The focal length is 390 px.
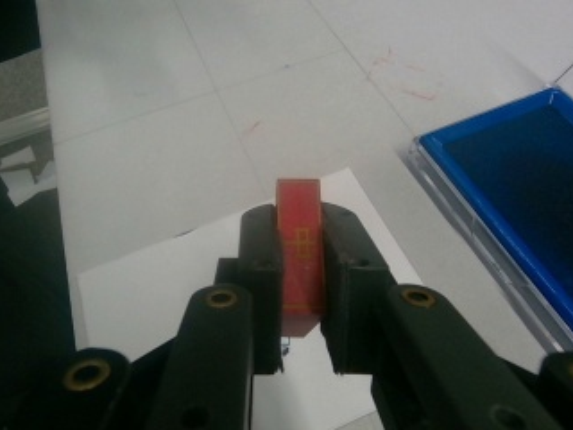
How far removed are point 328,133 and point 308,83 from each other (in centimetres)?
4.3

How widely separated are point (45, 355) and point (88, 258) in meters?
0.049

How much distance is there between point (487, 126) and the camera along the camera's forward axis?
0.205 metres

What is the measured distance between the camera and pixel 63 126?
236mm

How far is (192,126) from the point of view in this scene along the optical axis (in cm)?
23.3

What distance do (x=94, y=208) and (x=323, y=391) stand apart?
149 mm

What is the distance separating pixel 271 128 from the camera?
0.755ft

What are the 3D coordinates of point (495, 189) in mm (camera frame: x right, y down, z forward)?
(96, -12, 186)

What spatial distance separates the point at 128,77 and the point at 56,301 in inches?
5.95

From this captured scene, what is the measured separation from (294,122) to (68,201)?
0.447 ft

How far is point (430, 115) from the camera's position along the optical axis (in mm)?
231

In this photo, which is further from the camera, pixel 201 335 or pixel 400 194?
pixel 400 194

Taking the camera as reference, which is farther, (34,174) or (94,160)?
(34,174)

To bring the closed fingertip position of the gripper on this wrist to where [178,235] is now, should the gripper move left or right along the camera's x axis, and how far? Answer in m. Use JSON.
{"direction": "left", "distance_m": 0.057}

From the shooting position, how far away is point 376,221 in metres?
0.195

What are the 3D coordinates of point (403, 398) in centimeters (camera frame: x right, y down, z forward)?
(2.0, 3.1, 6.7)

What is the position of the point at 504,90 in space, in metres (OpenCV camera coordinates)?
(0.129, -0.074, 0.239)

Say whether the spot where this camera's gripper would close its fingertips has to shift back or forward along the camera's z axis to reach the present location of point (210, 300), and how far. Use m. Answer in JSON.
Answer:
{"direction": "back", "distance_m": 0.041}

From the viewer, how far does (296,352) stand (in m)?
0.165

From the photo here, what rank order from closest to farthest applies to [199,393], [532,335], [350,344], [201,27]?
1. [199,393]
2. [350,344]
3. [532,335]
4. [201,27]

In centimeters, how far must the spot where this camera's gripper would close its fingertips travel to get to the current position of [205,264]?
8.5

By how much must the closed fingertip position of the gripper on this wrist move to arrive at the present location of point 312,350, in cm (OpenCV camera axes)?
(1.0, 4.9, 5.2)

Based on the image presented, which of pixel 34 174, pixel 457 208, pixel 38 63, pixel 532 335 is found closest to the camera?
pixel 532 335

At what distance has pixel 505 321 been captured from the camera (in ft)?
0.560

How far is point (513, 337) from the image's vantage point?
0.549 feet

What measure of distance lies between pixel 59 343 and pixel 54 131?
131mm

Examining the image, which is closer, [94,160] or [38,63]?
[94,160]
